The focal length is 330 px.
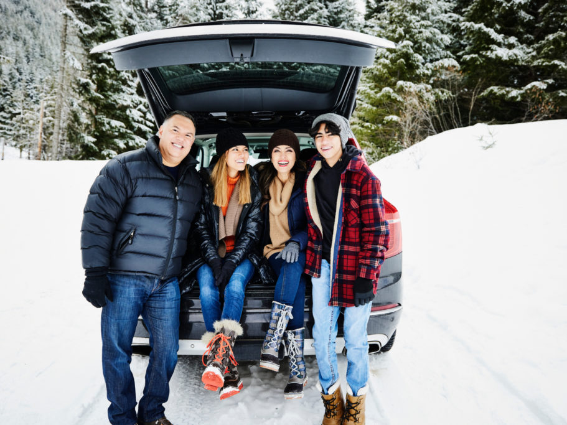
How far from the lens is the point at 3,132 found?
33717 mm

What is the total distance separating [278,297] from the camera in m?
1.97

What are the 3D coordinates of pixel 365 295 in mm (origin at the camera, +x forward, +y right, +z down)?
(1772, 432, 440)

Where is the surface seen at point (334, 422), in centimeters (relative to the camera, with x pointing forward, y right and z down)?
(187, 28, 118)

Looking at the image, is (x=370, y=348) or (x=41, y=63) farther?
(x=41, y=63)

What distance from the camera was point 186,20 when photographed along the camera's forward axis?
17.1 meters

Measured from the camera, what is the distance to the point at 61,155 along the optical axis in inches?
610

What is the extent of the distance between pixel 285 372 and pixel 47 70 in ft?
122

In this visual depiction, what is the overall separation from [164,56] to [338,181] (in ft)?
3.92

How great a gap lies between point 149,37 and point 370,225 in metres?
1.52

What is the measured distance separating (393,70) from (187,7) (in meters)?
11.1

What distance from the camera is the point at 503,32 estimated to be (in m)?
12.6

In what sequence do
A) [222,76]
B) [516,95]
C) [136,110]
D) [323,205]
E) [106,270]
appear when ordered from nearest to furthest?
[106,270] → [323,205] → [222,76] → [516,95] → [136,110]

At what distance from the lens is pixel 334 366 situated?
191cm

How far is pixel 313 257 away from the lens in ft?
6.61

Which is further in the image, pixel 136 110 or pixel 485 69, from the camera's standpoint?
pixel 136 110

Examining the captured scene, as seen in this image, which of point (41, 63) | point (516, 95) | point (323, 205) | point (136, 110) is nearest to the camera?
point (323, 205)

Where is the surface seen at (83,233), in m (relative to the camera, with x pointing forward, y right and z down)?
(1.68, -1.03, 0.11)

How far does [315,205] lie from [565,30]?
14.2 meters

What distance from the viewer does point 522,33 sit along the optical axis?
12374 millimetres

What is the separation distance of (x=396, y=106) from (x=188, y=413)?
41.8ft

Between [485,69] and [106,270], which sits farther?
[485,69]

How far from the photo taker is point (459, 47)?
15863 mm
